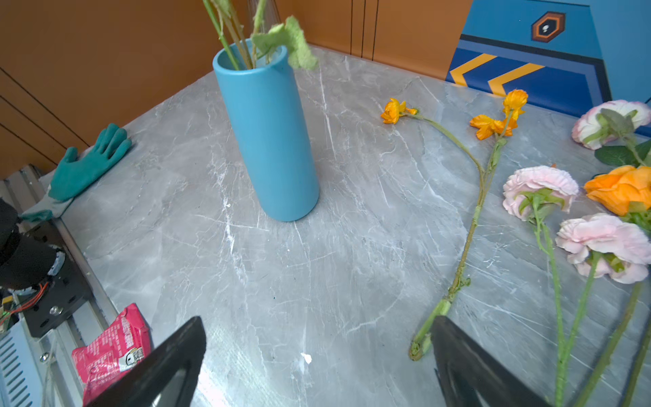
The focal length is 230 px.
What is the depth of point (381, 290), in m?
0.294
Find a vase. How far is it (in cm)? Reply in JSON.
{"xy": [261, 91], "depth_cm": 20.5}
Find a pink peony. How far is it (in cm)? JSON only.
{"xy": [532, 178], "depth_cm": 30.0}
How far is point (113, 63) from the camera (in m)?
0.550
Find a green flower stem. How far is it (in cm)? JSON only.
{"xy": [561, 376], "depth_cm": 22.5}
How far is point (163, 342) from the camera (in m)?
0.078
